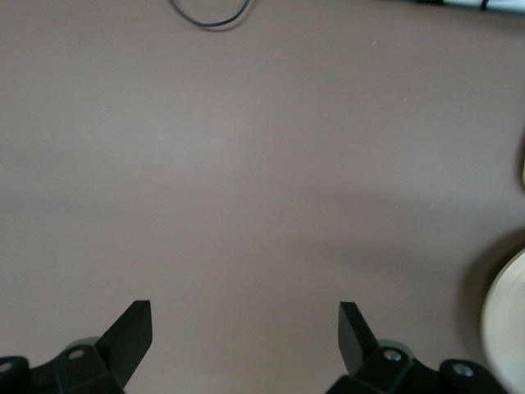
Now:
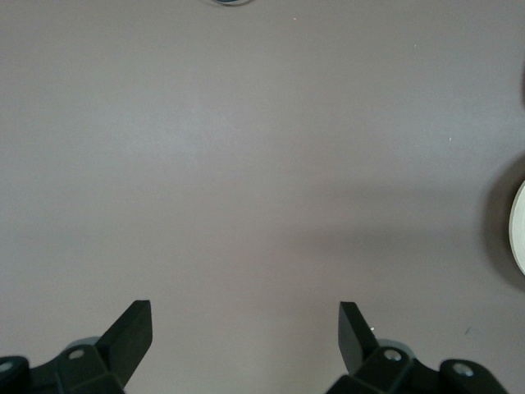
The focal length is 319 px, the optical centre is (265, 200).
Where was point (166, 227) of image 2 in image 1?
[108, 260]
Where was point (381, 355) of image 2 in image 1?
on the gripper
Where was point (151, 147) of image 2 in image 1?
[101, 171]
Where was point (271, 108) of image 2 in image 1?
[238, 147]
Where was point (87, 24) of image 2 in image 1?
[48, 28]
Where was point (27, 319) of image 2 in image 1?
out of view
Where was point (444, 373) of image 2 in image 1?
on the gripper
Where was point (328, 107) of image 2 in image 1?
[300, 154]
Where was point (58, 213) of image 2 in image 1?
out of view
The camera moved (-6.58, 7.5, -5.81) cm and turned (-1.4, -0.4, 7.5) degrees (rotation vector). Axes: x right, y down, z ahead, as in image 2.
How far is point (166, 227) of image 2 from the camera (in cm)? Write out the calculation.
Same point in image 1: (108, 260)
Lens distortion: small
With the camera's turn undone = (108, 260) rotated by (1.4, 0.4, -7.5) degrees = (120, 271)
Shift in x = 120 - 166 = -46 px
Pixels from centre = 120 - 265 = -145 px
Depth = (focal length · move right - pixels from centre · move ahead) / shift = (319 · (-6.58) - (-145) · (-5.81)) / (-46) = (-2099.02 - 842.45) / (-46) = -2941.47 / (-46) = 63.9 cm
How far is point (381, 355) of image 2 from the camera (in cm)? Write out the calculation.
Same point in image 1: it moves with the camera, so can't triangulate
Depth ≈ 10.5 cm
